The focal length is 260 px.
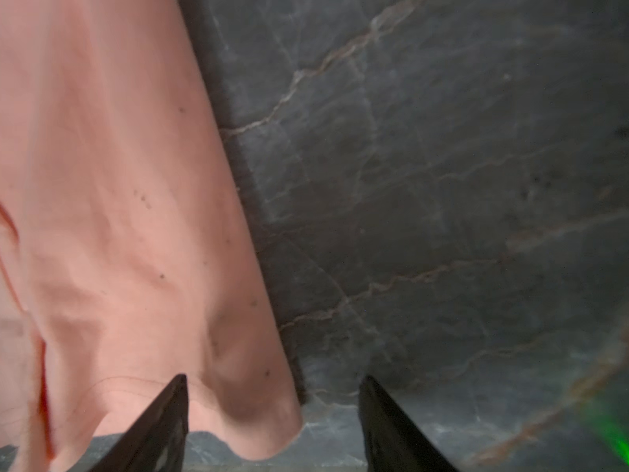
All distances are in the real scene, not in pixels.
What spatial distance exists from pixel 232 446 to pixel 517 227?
0.380 feet

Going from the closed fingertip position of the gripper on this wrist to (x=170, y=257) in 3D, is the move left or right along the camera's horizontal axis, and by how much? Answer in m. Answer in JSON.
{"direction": "left", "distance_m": 0.035}

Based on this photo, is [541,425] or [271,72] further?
[541,425]

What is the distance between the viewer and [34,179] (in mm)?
78

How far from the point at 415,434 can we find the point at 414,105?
0.265 ft

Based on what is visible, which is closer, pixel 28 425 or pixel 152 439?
pixel 152 439

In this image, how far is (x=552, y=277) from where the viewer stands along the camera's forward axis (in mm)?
90

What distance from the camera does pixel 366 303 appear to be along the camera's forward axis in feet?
0.315

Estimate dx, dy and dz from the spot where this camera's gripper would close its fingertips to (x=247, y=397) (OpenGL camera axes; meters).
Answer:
(-0.008, -0.003, 0.001)

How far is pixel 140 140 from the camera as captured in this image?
0.243ft

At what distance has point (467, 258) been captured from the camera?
0.090m

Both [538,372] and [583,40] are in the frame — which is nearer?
[583,40]

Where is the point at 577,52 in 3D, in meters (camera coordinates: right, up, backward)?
(0.062, 0.041, -0.075)

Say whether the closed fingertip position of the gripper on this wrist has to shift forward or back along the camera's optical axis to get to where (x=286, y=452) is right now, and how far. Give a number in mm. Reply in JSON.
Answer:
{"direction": "forward", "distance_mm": 26}

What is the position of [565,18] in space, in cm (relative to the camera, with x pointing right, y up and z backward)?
(5.8, 4.8, -7.3)

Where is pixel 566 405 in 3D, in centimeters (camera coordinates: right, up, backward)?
(8.2, -5.3, -10.2)

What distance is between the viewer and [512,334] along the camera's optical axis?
3.78 inches

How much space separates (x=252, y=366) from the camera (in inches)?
3.60

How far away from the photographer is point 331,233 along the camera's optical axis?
90 millimetres

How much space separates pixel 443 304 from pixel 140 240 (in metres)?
0.107

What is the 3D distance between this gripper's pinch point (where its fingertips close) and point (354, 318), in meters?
0.038

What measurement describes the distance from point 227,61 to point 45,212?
0.080 metres

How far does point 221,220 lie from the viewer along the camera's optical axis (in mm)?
83

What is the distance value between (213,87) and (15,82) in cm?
7.3

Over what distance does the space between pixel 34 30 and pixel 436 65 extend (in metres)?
0.124
